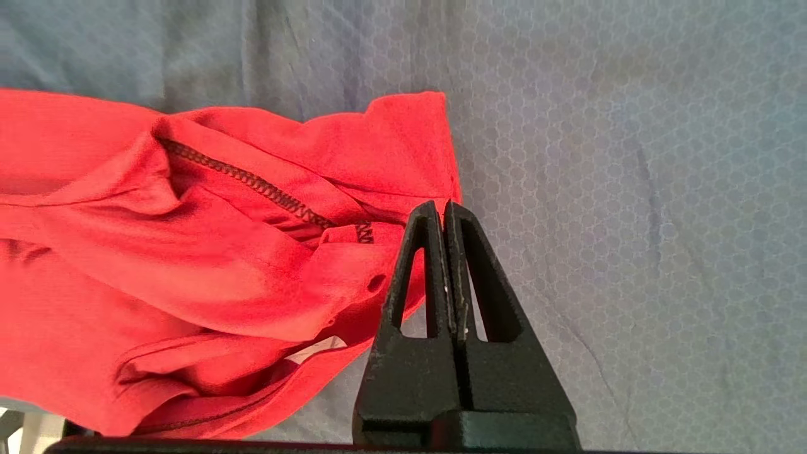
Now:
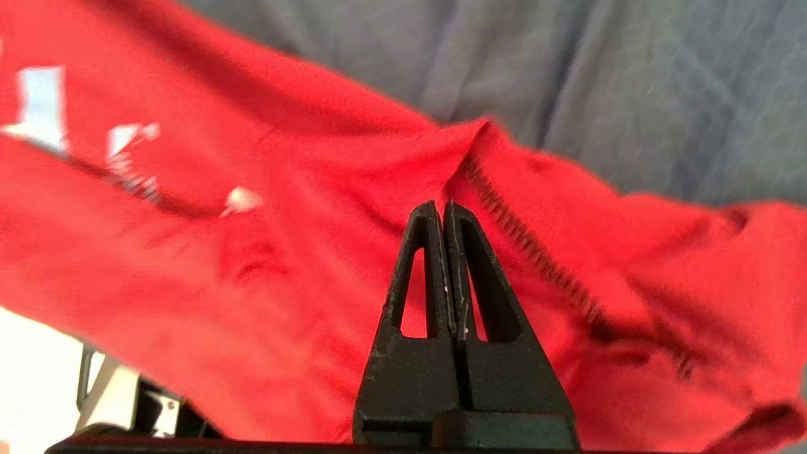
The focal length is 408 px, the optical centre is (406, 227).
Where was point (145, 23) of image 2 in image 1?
out of view
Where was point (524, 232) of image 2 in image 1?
[226, 163]
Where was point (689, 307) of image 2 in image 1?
[347, 184]
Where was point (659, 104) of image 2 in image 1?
[317, 47]
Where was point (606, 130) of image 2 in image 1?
[287, 75]
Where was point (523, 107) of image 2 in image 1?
[221, 72]
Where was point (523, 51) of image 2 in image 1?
[207, 29]
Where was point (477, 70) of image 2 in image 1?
[177, 52]
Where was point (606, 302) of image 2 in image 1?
[295, 198]
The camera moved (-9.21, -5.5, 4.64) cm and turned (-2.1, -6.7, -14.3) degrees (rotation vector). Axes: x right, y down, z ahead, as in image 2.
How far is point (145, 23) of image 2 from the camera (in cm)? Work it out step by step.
In image 1: out of view, so can't triangulate
Depth by eye ~ 16.8 cm
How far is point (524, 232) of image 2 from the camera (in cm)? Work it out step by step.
In image 1: (226, 163)
Lens distortion: small
Corrected for the turn = (226, 163) rotated by (2.1, 6.7, 14.3) degrees = (301, 115)
Parallax in x = 301 - 524 = -223 px
Pixels from centre = 301 - 406 = -105 px
Depth = (focal length * move right - pixels from centre * move ahead) / parallax = (408 * (-9.21) - (-105) * 4.64) / (-223) = (-3757.68 - (-487.2)) / (-223) = -3270.48 / (-223) = 14.7 cm
